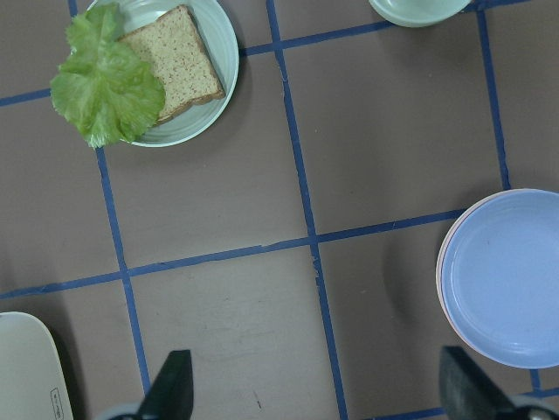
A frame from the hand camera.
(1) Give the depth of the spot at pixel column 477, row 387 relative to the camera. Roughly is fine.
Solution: 0.12 m.
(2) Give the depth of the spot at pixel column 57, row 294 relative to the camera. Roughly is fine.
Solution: 0.52 m.
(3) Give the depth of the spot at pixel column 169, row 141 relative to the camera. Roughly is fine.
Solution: 0.49 m.
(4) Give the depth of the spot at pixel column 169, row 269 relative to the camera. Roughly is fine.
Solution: 0.52 m.
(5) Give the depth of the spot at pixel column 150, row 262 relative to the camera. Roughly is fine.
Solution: 0.52 m.
